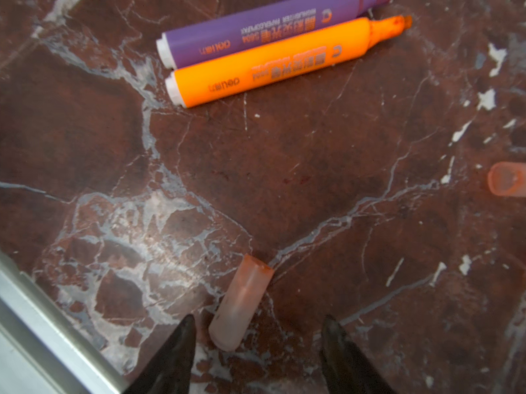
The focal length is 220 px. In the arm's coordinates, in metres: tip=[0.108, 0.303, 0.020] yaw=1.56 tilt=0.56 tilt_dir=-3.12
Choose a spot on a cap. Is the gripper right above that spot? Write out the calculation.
Cap: pixel (242, 304)
Going straight down, the gripper lands at: (253, 322)
Offset right in the picture ≈ -0.005 m
Offset up in the picture ≈ 0.008 m
Picture right, in the arm's axes = (cos(yaw), sin(yaw)) = (cos(1.56), sin(1.56)) = (0.011, 1.000)
Picture up, in the arm's axes = (-sin(yaw), cos(yaw)) = (-1.000, 0.011)
Move = offset right * picture right + offset up * picture up = -0.005 * (0.011, 1.000) + 0.008 * (-1.000, 0.011) = (-0.008, -0.005) m
Goal = tip + move = (0.108, 0.303) + (-0.008, -0.005) = (0.100, 0.298) m
Distance to move = sqrt((-0.008)^2 + (-0.005)^2) = 0.009 m
Lined up (within 0.02 m)? 0.009 < 0.02, so yes
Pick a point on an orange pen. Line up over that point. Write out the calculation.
Orange pen: pixel (266, 65)
Going straight down, the gripper lands at: (253, 322)
Offset right in the picture ≈ 0.007 m
Offset up in the picture ≈ 0.109 m
Picture right, in the arm's axes = (cos(yaw), sin(yaw)) = (cos(1.56), sin(1.56)) = (0.011, 1.000)
Picture up, in the arm's axes = (-sin(yaw), cos(yaw)) = (-1.000, 0.011)
Move = offset right * picture right + offset up * picture up = 0.007 * (0.011, 1.000) + 0.109 * (-1.000, 0.011) = (-0.109, 0.008) m
Goal = tip + move = (0.108, 0.303) + (-0.109, 0.008) = (-0.001, 0.311) m
Distance to move = sqrt((-0.109)^2 + 0.008^2) = 0.109 m
Lined up before moving (within 0.02 m)? 0.109 >= 0.02, so no
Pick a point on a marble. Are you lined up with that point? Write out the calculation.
Marble: pixel (289, 153)
Going straight down, the gripper lands at: (253, 322)
Offset right in the picture ≈ 0.018 m
Offset up in the picture ≈ 0.073 m
Picture right, in the arm's axes = (cos(yaw), sin(yaw)) = (cos(1.56), sin(1.56)) = (0.011, 1.000)
Picture up, in the arm's axes = (-sin(yaw), cos(yaw)) = (-1.000, 0.011)
Move = offset right * picture right + offset up * picture up = 0.018 * (0.011, 1.000) + 0.073 * (-1.000, 0.011) = (-0.073, 0.019) m
Goal = tip + move = (0.108, 0.303) + (-0.073, 0.019) = (0.035, 0.322) m
Distance to move = sqrt((-0.073)^2 + 0.019^2) = 0.075 m
Lined up (within 0.02 m)? 0.075 >= 0.02, so no
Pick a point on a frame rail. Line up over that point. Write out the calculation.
Frame rail: pixel (16, 290)
Going straight down, the gripper lands at: (253, 322)
Offset right in the picture ≈ -0.114 m
Offset up in the picture ≈ 0.011 m
Picture right, in the arm's axes = (cos(yaw), sin(yaw)) = (cos(1.56), sin(1.56)) = (0.011, 1.000)
Picture up, in the arm's axes = (-sin(yaw), cos(yaw)) = (-1.000, 0.011)
Move = offset right * picture right + offset up * picture up = -0.114 * (0.011, 1.000) + 0.011 * (-1.000, 0.011) = (-0.012, -0.114) m
Goal = tip + move = (0.108, 0.303) + (-0.012, -0.114) = (0.096, 0.189) m
Distance to move = sqrt((-0.012)^2 + (-0.114)^2) = 0.115 m
Lined up before moving (within 0.02 m)? 0.115 >= 0.02, so no
